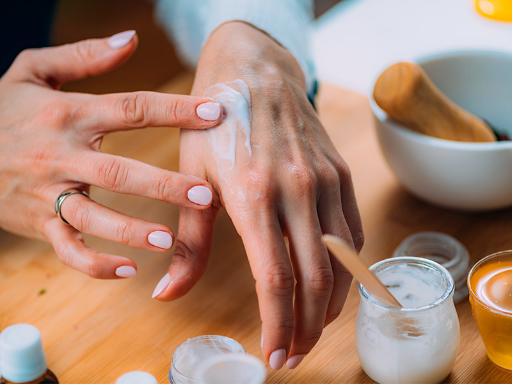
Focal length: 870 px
Jaw opening for the silver ring @ <64, 198>?

About 0.020 m.

Width of the wooden pestle please.

About 0.032 m.

Say the depth of the wooden pestle.

About 0.570 m.

what depth is the small round container @ <440, 255> at

About 0.561 m.

